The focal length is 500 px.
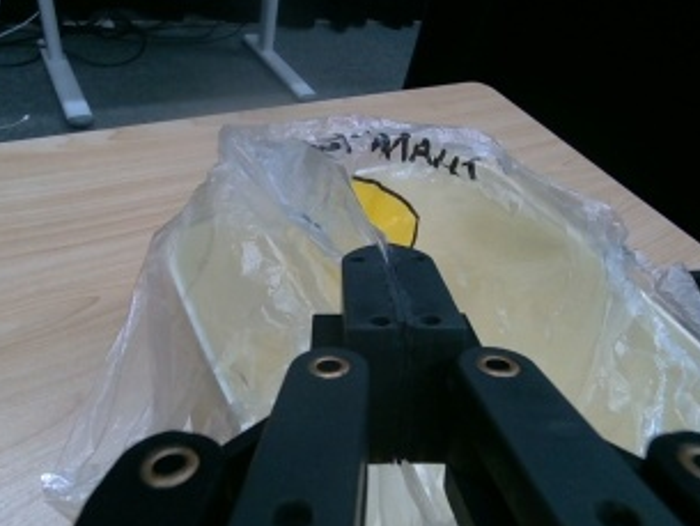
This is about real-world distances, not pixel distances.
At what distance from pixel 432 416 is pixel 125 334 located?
0.800 feet

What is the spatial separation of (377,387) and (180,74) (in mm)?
1835

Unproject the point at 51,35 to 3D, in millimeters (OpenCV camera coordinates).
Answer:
(-916, -699, 1475)

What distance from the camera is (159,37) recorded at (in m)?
1.821

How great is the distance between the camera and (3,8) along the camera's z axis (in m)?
1.529

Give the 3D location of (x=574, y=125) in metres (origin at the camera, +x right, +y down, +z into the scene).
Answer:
(0.535, -0.329, 1.198)

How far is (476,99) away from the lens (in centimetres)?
61.6

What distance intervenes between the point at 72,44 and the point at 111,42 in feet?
0.425

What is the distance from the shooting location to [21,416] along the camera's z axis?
0.242m

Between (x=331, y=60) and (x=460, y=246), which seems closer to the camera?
(x=460, y=246)

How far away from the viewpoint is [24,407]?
245 mm

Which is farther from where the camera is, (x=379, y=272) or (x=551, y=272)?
(x=551, y=272)

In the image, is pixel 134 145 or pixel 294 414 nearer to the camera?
pixel 294 414

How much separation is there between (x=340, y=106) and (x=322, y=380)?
49.0cm

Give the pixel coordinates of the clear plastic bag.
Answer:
(487, 235)

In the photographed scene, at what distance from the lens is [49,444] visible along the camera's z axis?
0.778 feet

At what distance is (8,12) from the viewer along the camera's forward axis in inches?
60.80

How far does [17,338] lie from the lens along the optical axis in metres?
0.268
